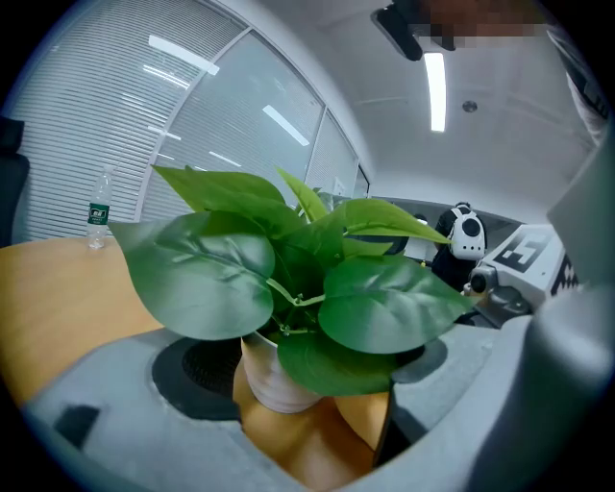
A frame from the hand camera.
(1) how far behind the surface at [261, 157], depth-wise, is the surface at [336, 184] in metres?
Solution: Approximately 0.87 m.
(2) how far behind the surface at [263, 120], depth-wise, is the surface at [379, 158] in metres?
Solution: Approximately 2.10 m.
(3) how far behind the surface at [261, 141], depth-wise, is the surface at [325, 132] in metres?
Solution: Approximately 0.54 m.
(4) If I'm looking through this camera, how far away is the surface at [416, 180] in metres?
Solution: It's 2.50 m away.
